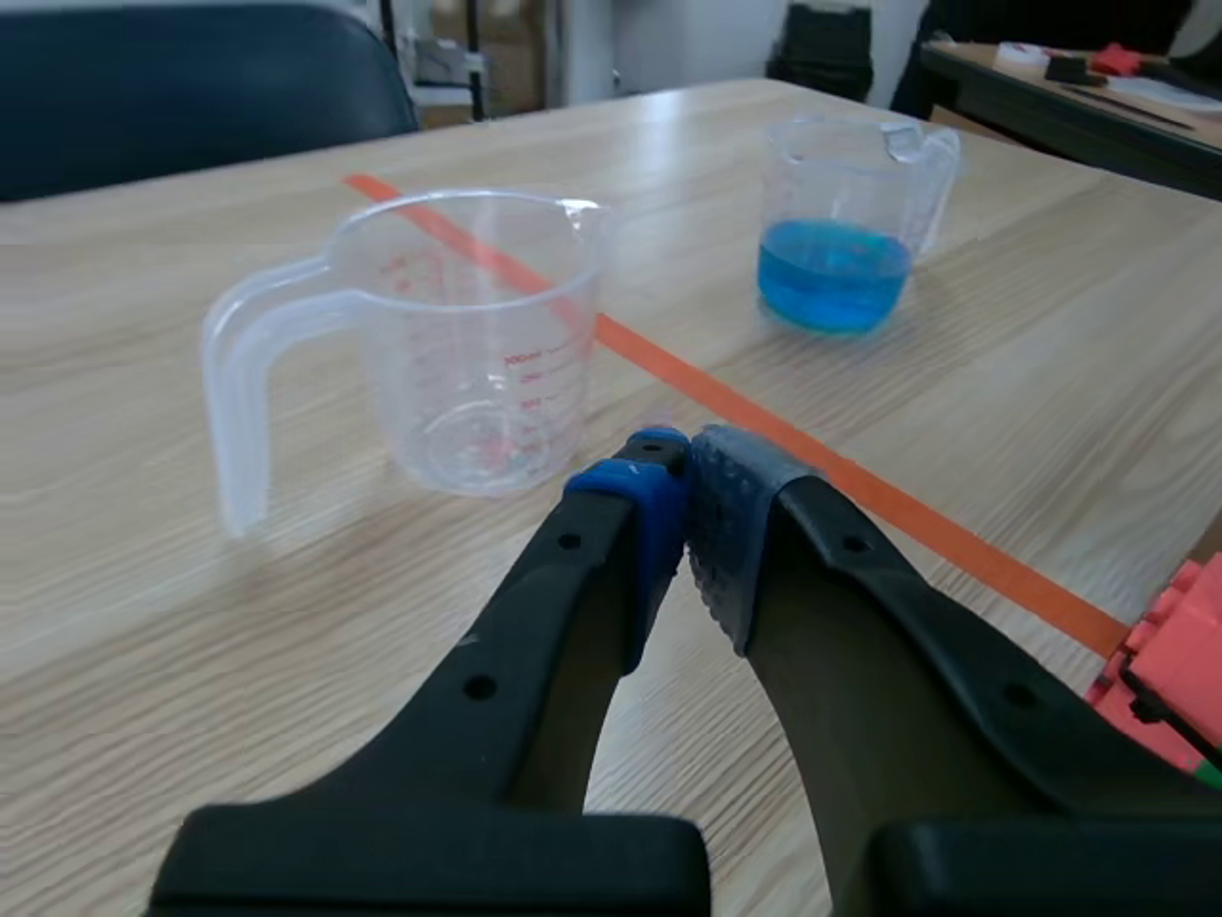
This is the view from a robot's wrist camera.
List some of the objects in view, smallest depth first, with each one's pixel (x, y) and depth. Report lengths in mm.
red object: [1175, 648], 203 mm
clear plastic measuring cup: [472, 314], 210 mm
orange tape strip: [991, 566], 266 mm
clear plastic measuring cup: [850, 207], 344 mm
blue liquid: [823, 276], 369 mm
black chair: [109, 96], 582 mm

